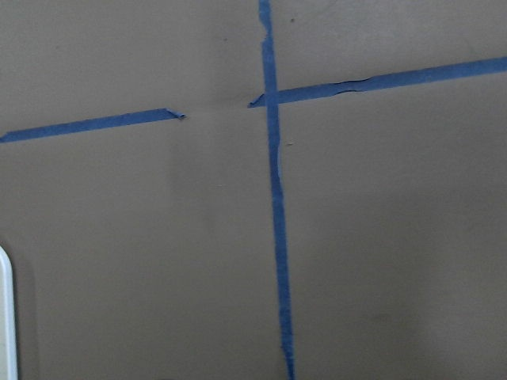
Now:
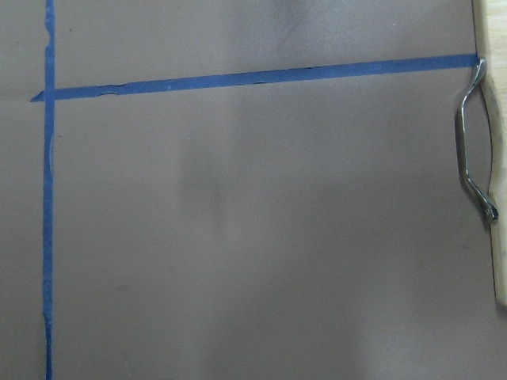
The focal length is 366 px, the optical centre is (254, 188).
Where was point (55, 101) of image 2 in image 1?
[279, 105]
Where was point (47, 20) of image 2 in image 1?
[262, 11]
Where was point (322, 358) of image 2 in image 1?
out of view
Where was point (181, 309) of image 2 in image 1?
[464, 343]
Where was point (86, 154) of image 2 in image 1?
[324, 164]
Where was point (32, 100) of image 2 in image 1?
[250, 105]
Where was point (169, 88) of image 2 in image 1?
[427, 79]
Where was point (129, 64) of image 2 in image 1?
[371, 55]
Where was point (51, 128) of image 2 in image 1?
[277, 136]
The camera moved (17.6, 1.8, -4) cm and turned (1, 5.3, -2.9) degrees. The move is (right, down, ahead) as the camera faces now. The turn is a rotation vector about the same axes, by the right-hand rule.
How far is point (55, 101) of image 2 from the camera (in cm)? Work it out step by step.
Same point in image 1: (279, 105)
Lens distortion: small
Corrected for the turn = (279, 105) rotated by (-1, -5.3, 2.9) degrees = (249, 112)
Shift in x = 249 − 55 = 194 px
Pixels from centre = 249 − 254 = -5 px
Depth = (focal length × move right − pixels from centre × move ahead) ÷ shift = (366 × 17.6 − (-5) × (-4)) ÷ 194 = (6441.6 − 20) ÷ 194 = 6421.6 ÷ 194 = 33.1 cm
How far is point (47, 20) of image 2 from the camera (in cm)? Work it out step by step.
Same point in image 1: (262, 11)
Lens distortion: small
Corrected for the turn = (262, 11) rotated by (-1, -5.3, 2.9) degrees = (237, 18)
Shift in x = 237 − 47 = 190 px
Pixels from centre = 237 − 254 = -17 px
Depth = (focal length × move right − pixels from centre × move ahead) ÷ shift = (366 × 17.6 − (-17) × (-4)) ÷ 190 = (6441.6 − 68) ÷ 190 = 6373.6 ÷ 190 = 33.5 cm
